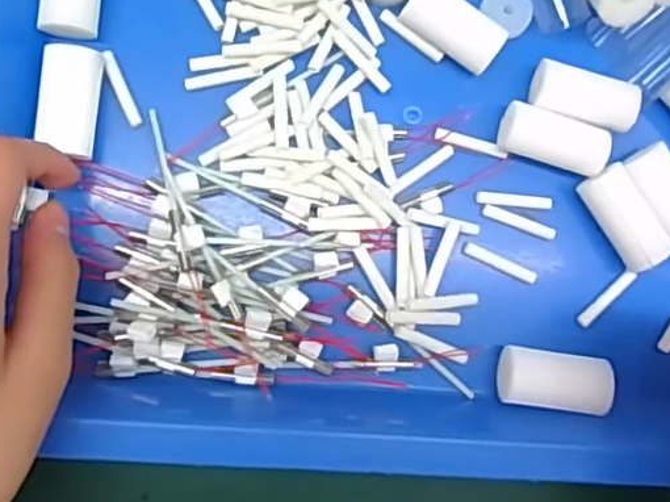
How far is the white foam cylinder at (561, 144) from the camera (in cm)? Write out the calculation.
Opposite edges: (500, 123), (609, 159)
Real size ≈ 4.6 cm
Size in the image = √((609 - 500)² + (159 - 123)²) = 115 px
Focal length ≈ 750 px
Depth = focal length · real size / size in the image = 750 · 4.6 / 115 = 30.0 cm
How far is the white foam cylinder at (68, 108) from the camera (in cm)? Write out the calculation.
Opposite edges: (79, 44), (64, 154)
Real size ≈ 4.1 cm
Size in the image = √((79 - 64)² + (154 - 44)²) = 111 px
Depth = focal length · real size / size in the image = 750 · 4.1 / 111 = 27.7 cm
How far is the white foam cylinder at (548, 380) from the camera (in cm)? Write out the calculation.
Opposite edges: (496, 373), (615, 391)
Real size ≈ 4.6 cm
Size in the image = √((615 - 496)² + (391 - 373)²) = 120 px
Depth = focal length · real size / size in the image = 750 · 4.6 / 120 = 28.7 cm
